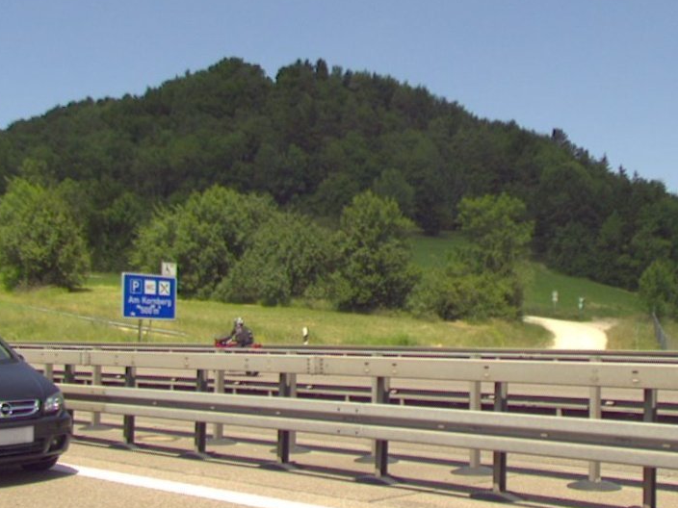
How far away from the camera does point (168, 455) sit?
11.2m

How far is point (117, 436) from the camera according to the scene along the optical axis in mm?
13505

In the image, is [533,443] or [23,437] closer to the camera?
[533,443]

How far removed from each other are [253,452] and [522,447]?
4.92 metres

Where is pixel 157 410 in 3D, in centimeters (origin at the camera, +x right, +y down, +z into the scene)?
(-201, 169, 1058)

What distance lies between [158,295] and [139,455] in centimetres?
3407

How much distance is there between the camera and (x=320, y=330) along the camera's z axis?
66.6 meters

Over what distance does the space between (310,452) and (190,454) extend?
146 cm

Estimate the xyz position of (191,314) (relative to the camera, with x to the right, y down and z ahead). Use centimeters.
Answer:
(-1190, 474, 7781)

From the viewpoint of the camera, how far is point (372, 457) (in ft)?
34.0

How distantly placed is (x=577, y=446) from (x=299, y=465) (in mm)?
3946

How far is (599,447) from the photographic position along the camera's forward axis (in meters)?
6.97

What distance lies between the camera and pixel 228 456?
11.1m

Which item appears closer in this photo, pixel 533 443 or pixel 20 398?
pixel 533 443

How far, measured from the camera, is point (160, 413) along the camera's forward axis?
10483 millimetres

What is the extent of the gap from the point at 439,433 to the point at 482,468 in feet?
6.39

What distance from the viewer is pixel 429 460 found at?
10.8 meters

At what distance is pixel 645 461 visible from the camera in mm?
6711

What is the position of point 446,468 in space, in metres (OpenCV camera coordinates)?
(1.15, 2.23, 10.15)

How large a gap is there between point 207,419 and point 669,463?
16.3 feet
